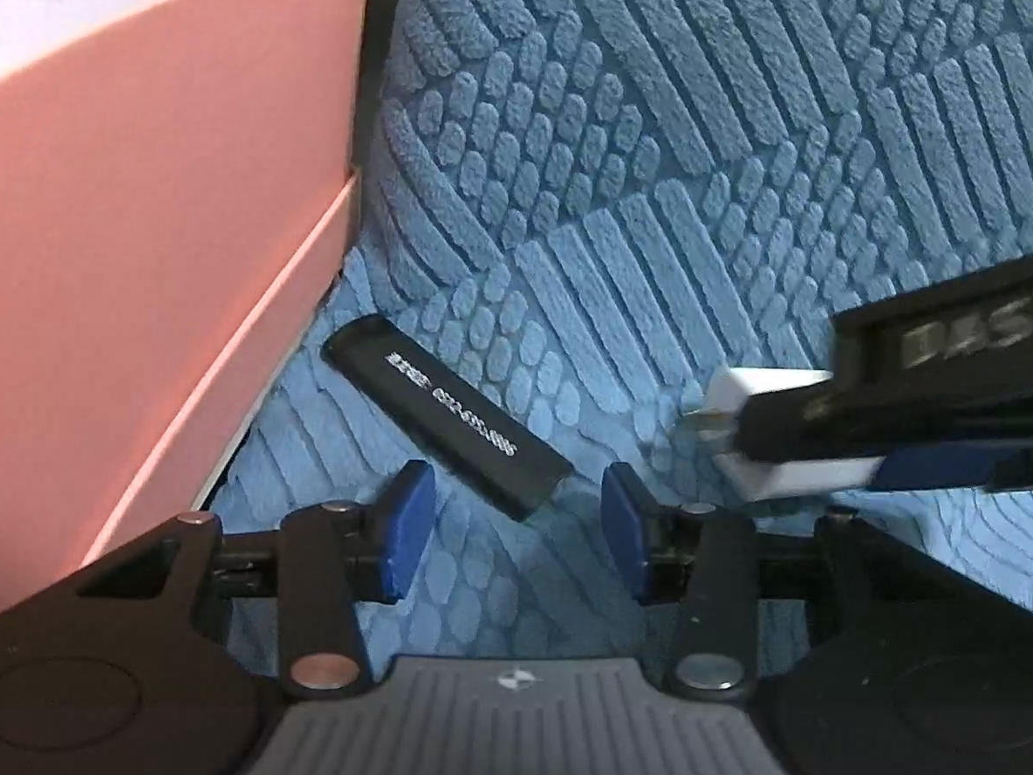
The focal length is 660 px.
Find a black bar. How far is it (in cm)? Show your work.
Pixel: (448, 430)
Edge pixels: (418, 446), (468, 383)
Size in the image = √((468 − 418)² + (446 − 383)²) = 80 px
Actual size ≈ 2.4 cm
Depth = focal length × actual size ÷ size in the image = 660 × 2.4 ÷ 80 = 19.8 cm
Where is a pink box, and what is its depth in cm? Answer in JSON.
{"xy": [112, 197], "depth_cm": 9.7}
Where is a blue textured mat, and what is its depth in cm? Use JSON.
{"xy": [740, 66], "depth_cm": 17.0}
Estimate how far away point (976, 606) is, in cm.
6.2
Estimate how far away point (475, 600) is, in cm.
15.1
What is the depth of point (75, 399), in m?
0.097
